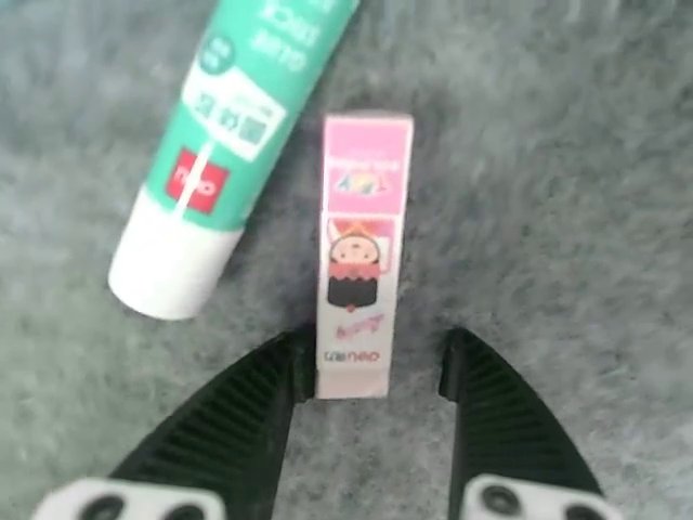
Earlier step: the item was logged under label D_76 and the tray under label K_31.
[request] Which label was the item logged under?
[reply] D_76
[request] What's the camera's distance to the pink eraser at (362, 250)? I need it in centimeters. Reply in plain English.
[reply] The pink eraser at (362, 250) lies at roughly 9.8 centimeters from the camera.
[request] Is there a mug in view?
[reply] No, there is no mug in view.
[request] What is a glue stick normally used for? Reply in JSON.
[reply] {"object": "glue stick", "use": "sticking paper and other light materials together"}
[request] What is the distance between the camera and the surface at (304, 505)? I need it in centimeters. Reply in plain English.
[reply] The depth of the surface at (304, 505) is 14.1 centimeters.
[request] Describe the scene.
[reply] A two-fingered black gripper is positioned over a mottled grey surface, with a small pink and white block bearing a cartoon figure between its fingers. A green tube with a white cap lies to the upper left.
